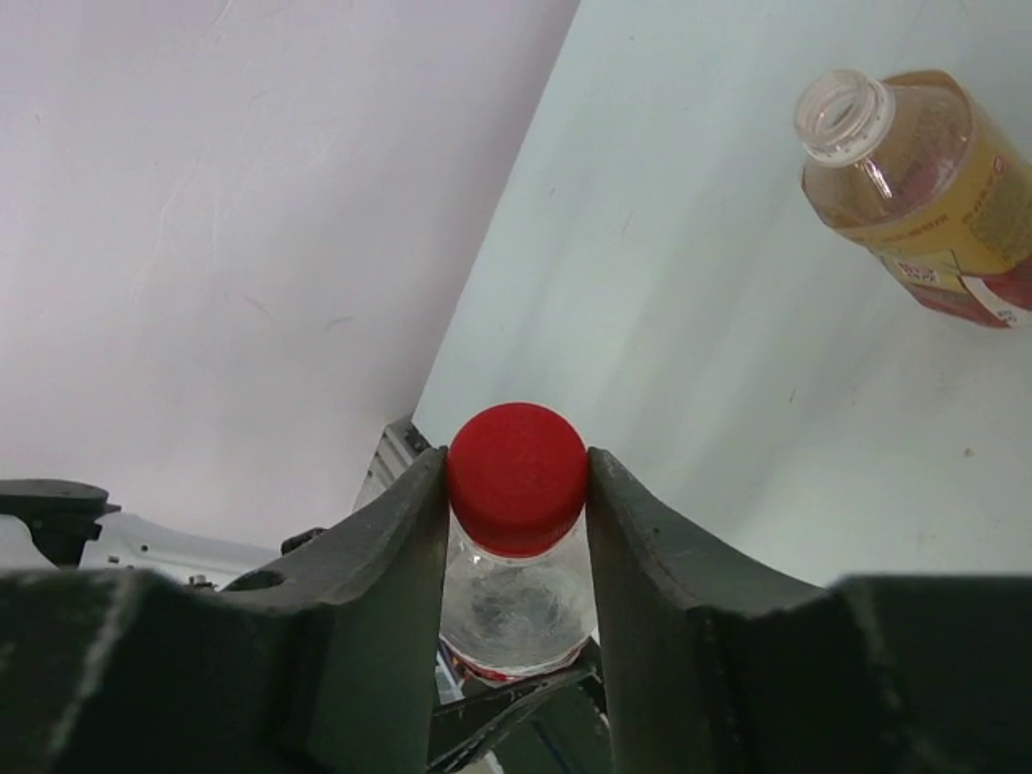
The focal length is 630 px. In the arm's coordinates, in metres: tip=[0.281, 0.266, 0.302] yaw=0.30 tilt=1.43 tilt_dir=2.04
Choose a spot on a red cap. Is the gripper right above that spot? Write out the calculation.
Red cap: pixel (518, 458)
Going straight down, the gripper lands at: (975, 582)
Gap right in the image ≈ 0.015 m, ignoring height (the point only appears left of the landing spot because of the viewpoint)
Gap up in the image ≈ -0.007 m, ignoring height (the point only appears above the landing spot because of the viewpoint)
Image right, in the arm's axes = (cos(yaw), sin(yaw)) = (cos(0.30), sin(0.30)) = (0.955, 0.296)
Image up, in the arm's axes = (-sin(yaw), cos(yaw)) = (-0.296, 0.955)
Move = gap right · image right + gap up · image up = 0.015 · (0.955, 0.296) + (-0.007) · (-0.296, 0.955) = (0.016, -0.002) m
Goal = tip + move = (0.281, 0.266) + (0.016, -0.002) = (0.297, 0.264) m
Length of the move = √(0.016² + (-0.002)²) = 0.016 m
Lined up (within 0.02 m)? 0.016 < 0.02, so yes
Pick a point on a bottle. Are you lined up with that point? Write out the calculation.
Bottle: pixel (911, 173)
Going straight down, the gripper lands at: (975, 582)
Gap right in the image ≈ 0.068 m, ignoring height (the point only appears left of the landing spot because of the viewpoint)
Gap up in the image ≈ 0.120 m
Image right, in the arm's axes = (cos(yaw), sin(yaw)) = (cos(0.30), sin(0.30)) = (0.955, 0.296)
Image up, in the arm's axes = (-sin(yaw), cos(yaw)) = (-0.296, 0.955)
Move = gap right · image right + gap up · image up = 0.068 · (0.955, 0.296) + 0.120 · (-0.296, 0.955) = (0.029, 0.135) m
Goal = tip + move = (0.281, 0.266) + (0.029, 0.135) = (0.310, 0.401) m
Length of the move = √(0.029² + 0.135²) = 0.138 m
Lined up (within 0.02 m)? 0.138 ≥ 0.02, so no
